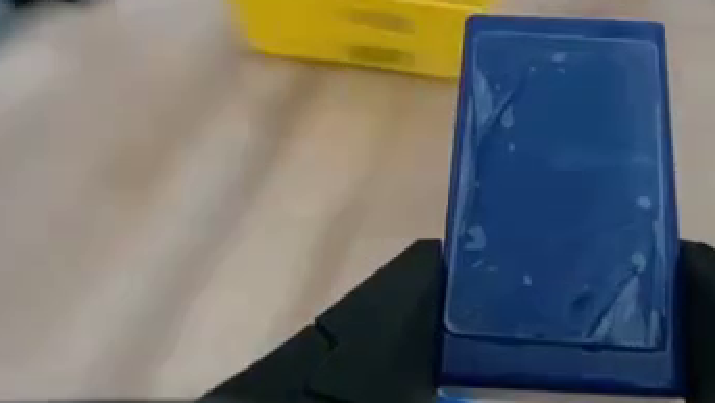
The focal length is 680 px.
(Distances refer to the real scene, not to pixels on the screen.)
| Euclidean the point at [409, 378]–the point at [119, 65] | 14 inches |
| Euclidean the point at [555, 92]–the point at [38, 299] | 10 inches |
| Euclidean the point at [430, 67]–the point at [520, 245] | 12 inches |
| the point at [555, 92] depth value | 4 inches |
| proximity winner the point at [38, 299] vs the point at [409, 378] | The point at [409, 378] |
